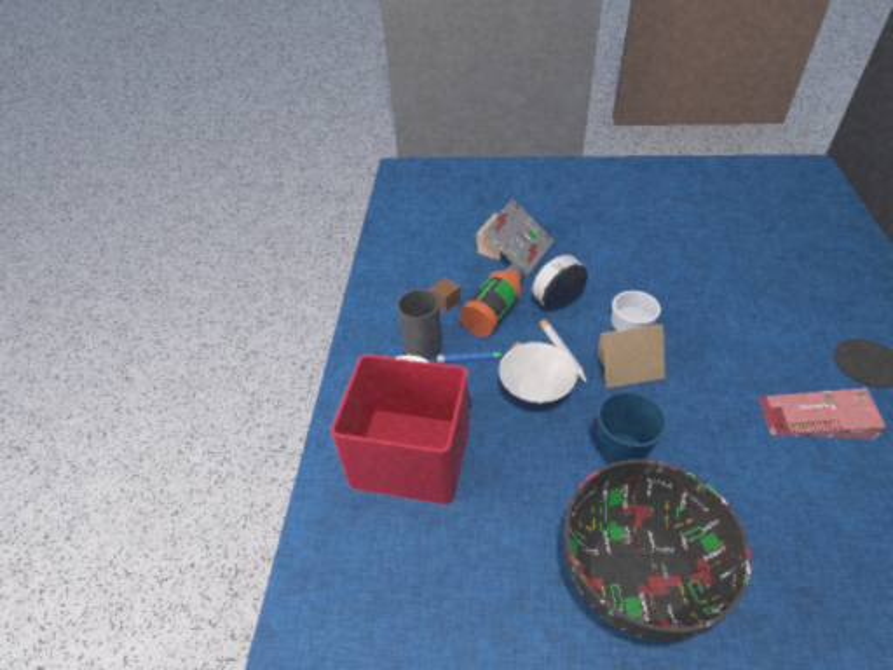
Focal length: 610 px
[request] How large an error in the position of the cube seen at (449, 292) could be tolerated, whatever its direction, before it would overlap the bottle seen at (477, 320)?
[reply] Roughly 3.0 centimetres.
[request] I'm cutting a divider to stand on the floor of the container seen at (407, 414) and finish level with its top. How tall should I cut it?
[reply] Roughly 11.4 centimetres.
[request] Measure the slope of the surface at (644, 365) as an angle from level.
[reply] Roughly 59 degrees.
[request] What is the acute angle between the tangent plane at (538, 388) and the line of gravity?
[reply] Roughly 90 degrees.
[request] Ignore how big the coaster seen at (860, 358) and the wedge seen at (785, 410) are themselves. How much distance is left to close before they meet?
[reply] Roughly 3.4 centimetres.
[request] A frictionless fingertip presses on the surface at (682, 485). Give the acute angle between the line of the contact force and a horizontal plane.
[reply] Roughly 6 degrees.
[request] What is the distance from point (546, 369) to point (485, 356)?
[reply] Roughly 9.2 centimetres.
